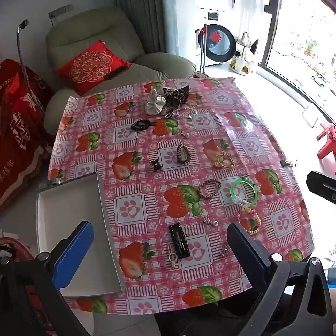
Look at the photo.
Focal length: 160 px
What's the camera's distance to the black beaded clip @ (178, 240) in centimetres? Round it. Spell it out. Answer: Thirty-two centimetres.
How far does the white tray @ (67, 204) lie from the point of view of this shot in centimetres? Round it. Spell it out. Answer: Thirty-six centimetres.
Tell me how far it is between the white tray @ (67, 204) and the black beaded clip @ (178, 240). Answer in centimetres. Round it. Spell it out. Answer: Thirty centimetres.
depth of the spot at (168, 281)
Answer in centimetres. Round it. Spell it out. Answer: Twenty-eight centimetres.
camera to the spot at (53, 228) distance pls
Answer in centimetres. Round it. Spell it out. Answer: Thirty-two centimetres.
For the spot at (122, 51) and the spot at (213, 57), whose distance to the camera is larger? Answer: The spot at (213, 57).
